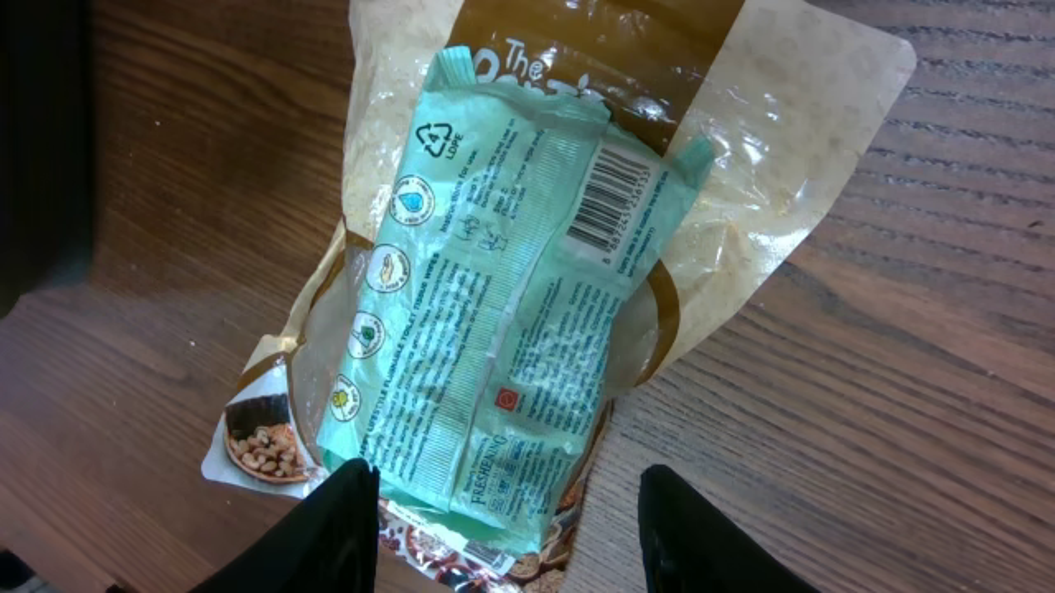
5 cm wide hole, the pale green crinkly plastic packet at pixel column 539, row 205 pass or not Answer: No.
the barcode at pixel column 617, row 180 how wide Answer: 1.3 cm.
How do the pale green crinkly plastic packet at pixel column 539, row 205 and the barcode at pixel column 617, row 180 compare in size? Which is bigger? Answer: The pale green crinkly plastic packet.
